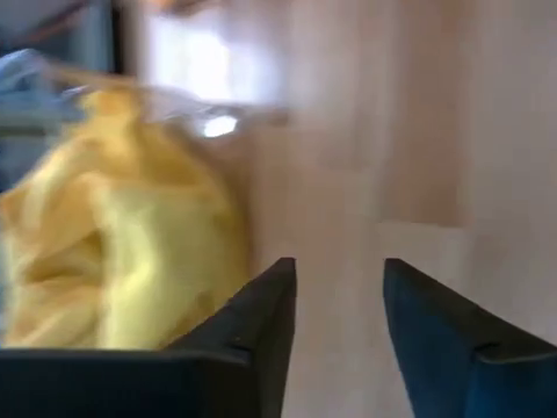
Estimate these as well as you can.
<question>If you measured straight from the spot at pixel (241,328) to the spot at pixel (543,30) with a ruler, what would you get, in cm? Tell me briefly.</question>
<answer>The distance is about 12.7 centimeters.</answer>
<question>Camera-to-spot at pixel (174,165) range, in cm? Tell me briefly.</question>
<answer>It's roughly 20.3 centimeters from the lens.</answer>
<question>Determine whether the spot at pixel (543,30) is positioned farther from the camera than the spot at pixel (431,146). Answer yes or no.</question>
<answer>No.</answer>
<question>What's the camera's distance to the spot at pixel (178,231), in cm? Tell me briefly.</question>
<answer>That's 18.2 centimeters.</answer>
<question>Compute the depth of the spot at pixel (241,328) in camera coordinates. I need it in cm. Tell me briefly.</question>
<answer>Roughly 6.5 centimeters from the viewpoint.</answer>
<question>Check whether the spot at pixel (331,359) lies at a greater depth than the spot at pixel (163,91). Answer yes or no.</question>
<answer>No.</answer>
